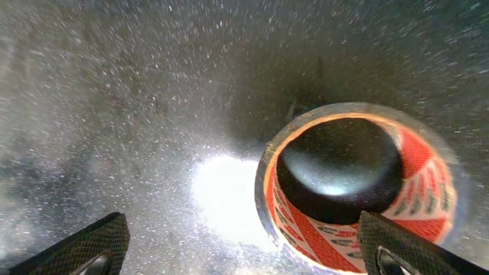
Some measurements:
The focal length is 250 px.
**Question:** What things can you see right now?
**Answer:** I can see a round, hollow ring-shaped object with a red and white patterned inside, a dark speckled surface, and the tips of my two gripper fingers.

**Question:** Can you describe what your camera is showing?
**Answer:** From above, a hollow round object with a brownish rim and a red and white patterned interior sits on a glossy, dark speckled surface that reflects a bright light, with two dark gripper fingers at the bottom of the view.

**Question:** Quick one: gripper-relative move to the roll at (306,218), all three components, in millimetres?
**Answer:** right 39 mm, then down 47 mm, then forward 46 mm

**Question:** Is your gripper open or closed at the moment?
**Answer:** My gripper is open.

